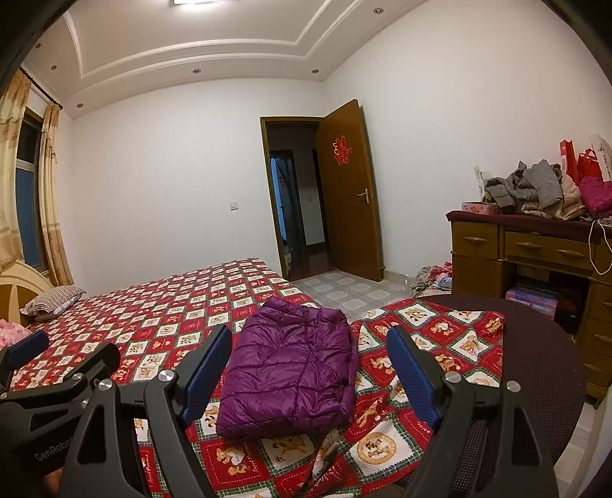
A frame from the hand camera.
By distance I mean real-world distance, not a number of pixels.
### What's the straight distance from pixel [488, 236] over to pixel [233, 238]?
240.7 cm

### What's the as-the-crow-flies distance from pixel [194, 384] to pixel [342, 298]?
218.1 cm

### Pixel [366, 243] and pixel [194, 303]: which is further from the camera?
pixel [366, 243]

